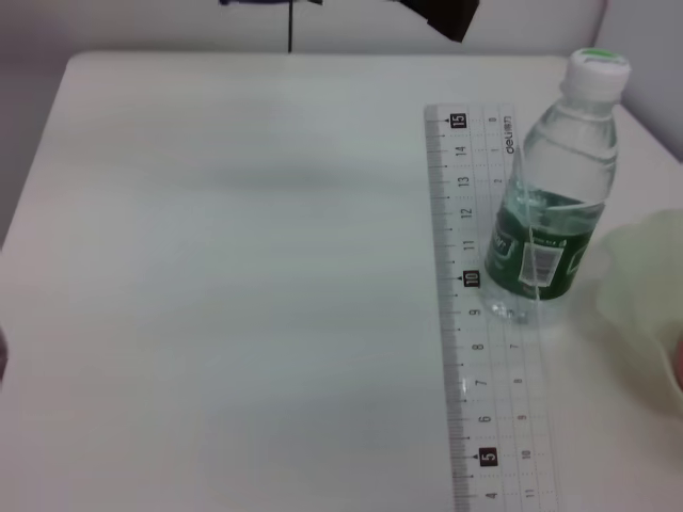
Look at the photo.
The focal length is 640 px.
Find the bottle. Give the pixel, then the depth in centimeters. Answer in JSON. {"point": [545, 212], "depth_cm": 39}
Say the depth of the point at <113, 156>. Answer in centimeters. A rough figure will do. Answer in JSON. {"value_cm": 56}
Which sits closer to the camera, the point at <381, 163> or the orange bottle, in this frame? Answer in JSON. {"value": null}
